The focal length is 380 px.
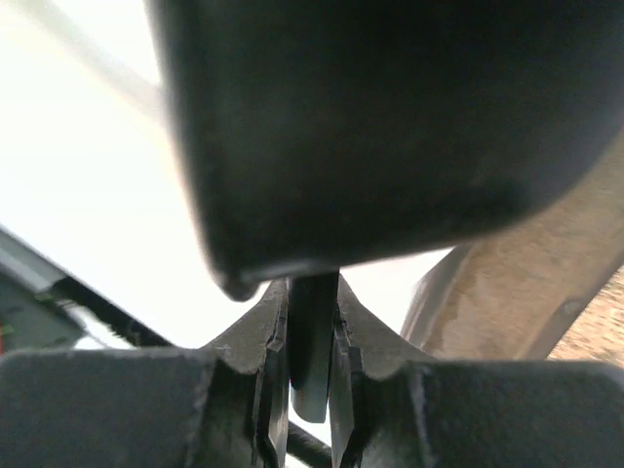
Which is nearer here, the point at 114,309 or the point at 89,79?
the point at 89,79

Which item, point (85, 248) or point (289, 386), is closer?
point (289, 386)

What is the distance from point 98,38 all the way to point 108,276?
0.16 meters

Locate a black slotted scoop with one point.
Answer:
(390, 127)

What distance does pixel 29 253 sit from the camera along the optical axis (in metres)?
0.27

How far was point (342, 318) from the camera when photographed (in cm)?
10.2

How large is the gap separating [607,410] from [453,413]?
1.3 centimetres

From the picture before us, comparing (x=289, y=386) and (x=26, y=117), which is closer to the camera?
(x=289, y=386)

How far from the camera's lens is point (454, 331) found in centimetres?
19.1

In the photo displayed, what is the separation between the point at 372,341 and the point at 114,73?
0.23 m

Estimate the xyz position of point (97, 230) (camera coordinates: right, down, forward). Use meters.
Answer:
(-0.151, -0.002, 0.263)

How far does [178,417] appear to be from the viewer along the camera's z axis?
0.03 m

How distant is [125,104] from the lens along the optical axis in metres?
0.23

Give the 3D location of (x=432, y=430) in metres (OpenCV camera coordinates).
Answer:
(0.010, 0.017, 0.033)

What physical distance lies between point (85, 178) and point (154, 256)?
2.68 inches

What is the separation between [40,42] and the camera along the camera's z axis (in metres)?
0.22

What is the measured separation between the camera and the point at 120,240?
0.866 ft

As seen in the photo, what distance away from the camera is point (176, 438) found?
0.03 meters
